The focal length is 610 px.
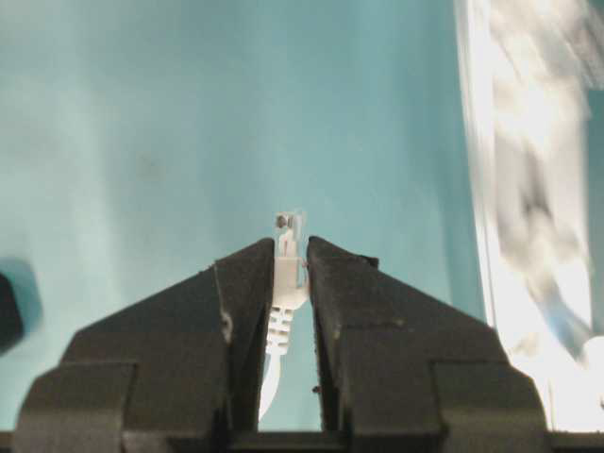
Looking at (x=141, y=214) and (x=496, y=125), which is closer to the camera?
(x=496, y=125)

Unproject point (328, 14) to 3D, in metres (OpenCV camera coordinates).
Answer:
(0.011, -0.076, 0.212)

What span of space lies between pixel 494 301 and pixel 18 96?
18.6cm

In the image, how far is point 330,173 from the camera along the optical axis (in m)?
0.223

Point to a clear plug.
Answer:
(288, 225)

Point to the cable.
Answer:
(280,311)

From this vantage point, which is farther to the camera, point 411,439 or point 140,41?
point 140,41

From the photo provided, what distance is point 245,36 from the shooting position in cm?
21.6

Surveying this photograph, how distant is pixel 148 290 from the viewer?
0.787ft

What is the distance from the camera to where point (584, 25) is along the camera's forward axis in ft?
0.636

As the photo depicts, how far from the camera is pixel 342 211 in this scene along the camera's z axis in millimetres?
225

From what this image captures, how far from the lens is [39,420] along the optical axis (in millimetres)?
68

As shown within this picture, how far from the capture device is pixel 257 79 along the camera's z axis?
0.219 metres

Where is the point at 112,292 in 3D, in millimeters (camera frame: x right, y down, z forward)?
(-73, 23, 241)

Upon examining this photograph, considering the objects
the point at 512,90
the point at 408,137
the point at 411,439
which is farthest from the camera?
the point at 408,137

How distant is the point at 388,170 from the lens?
220 mm

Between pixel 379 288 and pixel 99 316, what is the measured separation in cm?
16.8

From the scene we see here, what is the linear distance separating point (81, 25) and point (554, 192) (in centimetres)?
17.2

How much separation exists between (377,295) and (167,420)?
0.046 m
